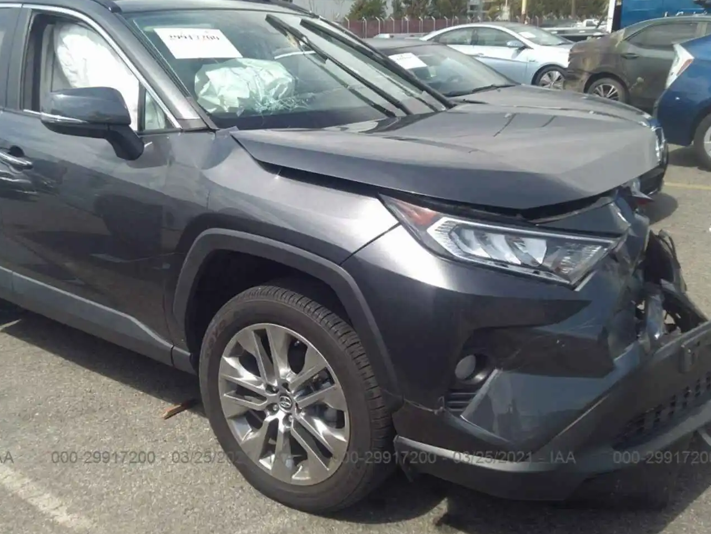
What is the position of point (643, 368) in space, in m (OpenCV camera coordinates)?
(0.86, 0.30, 2.51)

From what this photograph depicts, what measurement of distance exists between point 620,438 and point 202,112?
1.85 m

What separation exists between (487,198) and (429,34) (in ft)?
44.9

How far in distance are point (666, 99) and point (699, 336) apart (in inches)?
253

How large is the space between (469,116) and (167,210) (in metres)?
1.43

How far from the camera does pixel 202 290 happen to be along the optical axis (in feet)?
10.1

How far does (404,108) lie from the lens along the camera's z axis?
3711 mm

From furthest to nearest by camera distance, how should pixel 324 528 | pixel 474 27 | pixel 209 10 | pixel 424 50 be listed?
1. pixel 474 27
2. pixel 424 50
3. pixel 209 10
4. pixel 324 528

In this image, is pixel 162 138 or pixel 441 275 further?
pixel 162 138

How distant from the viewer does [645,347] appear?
8.49ft

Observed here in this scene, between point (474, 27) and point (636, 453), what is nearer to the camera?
point (636, 453)

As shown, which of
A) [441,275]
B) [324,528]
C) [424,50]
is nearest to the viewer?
[441,275]

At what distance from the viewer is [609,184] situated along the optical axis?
2782mm

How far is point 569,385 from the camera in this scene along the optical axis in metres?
2.41

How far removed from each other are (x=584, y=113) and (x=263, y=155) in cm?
188

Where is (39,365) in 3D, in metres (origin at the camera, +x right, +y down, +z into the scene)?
(-1.64, 0.51, 4.24)

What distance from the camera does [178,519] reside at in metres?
2.92

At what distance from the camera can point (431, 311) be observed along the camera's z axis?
2392 mm

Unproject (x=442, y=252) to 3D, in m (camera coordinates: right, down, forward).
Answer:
(0.25, -0.04, 2.42)

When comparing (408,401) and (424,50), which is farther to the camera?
(424,50)

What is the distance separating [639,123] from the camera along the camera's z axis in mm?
3803

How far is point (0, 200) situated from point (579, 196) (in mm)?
2579

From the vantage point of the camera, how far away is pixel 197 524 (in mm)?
2890
